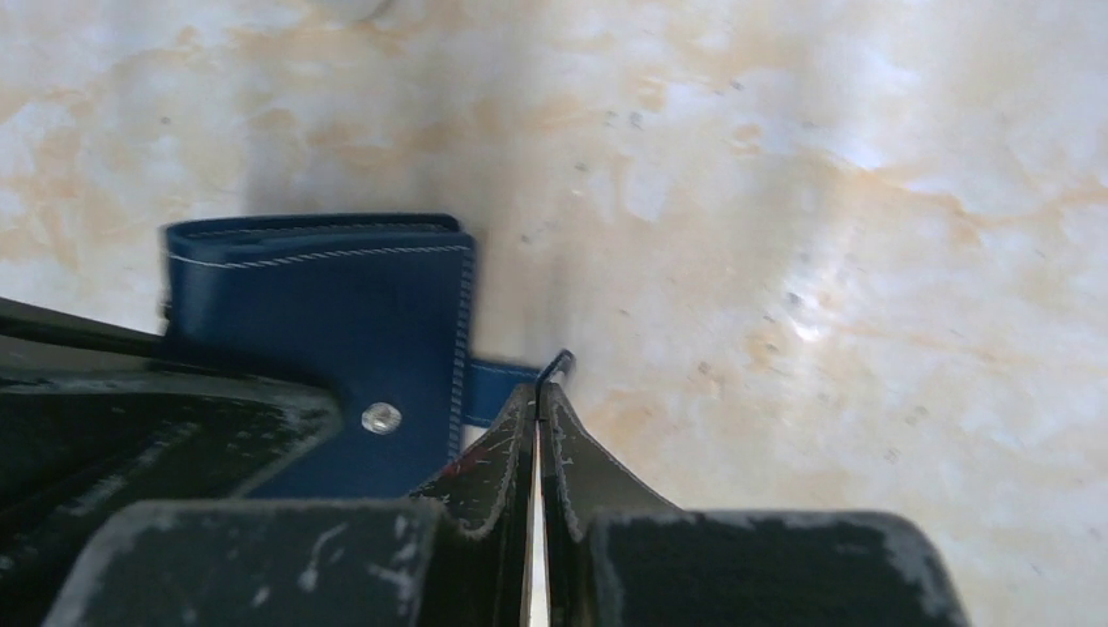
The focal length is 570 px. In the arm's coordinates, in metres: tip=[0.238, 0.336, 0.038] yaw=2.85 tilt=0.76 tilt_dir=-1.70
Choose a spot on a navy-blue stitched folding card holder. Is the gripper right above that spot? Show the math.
Navy-blue stitched folding card holder: pixel (320, 299)
Spot straight below the gripper: (551, 376)
Offset right in the picture ≈ -0.050 m
Offset up in the picture ≈ 0.026 m
Picture right, in the arm's axes = (cos(yaw), sin(yaw)) = (cos(2.85), sin(2.85)) = (-0.958, 0.287)
Picture up, in the arm's axes = (-sin(yaw), cos(yaw)) = (-0.287, -0.958)
Move = offset right × picture right + offset up × picture up = -0.050 × (-0.958, 0.287) + 0.026 × (-0.287, -0.958) = (0.040, -0.039) m
New position = tip + move = (0.238, 0.336) + (0.040, -0.039) = (0.278, 0.297) m
Distance to move = √(0.040² + (-0.039)²) = 0.056 m
Lined up (within 0.02 m)? 0.056 ≥ 0.02, so no
